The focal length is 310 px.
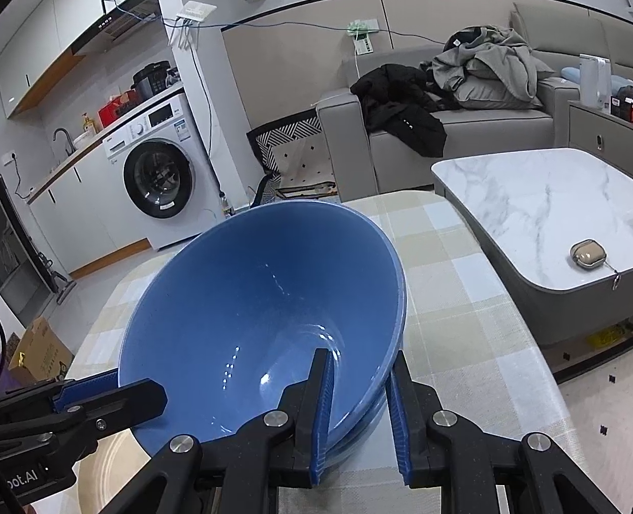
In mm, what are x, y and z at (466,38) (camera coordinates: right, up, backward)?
(816, 1327, -1349)

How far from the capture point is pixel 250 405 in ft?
0.653

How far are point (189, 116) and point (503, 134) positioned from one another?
173.9 centimetres

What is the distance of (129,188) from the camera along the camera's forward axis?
5.774ft

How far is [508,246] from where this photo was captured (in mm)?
514

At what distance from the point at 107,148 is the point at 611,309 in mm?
2482

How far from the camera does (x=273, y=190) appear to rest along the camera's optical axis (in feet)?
7.144

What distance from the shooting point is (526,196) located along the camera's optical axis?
634 millimetres

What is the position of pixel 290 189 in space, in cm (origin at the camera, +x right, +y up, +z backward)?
(-18.3, 47.1, -213.0)

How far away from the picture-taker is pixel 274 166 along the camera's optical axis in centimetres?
228.3

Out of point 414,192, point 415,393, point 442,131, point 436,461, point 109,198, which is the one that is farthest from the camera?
point 109,198

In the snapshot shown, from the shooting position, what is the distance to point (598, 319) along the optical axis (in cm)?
41.9

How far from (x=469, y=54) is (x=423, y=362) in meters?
1.808

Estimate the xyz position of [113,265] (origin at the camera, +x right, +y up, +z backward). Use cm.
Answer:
(-184.2, -3.3, -237.4)

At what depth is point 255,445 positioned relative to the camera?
0.222 ft

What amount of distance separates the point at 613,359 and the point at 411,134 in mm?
1280

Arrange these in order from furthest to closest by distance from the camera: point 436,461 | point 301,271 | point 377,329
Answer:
point 301,271
point 377,329
point 436,461

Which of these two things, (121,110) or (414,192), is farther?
(121,110)

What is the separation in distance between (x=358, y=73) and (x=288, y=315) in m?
2.001

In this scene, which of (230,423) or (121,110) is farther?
(121,110)

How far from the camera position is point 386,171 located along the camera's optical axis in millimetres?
1525

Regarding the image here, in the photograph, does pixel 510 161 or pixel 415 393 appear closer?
pixel 415 393

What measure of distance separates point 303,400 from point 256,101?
2.354 m
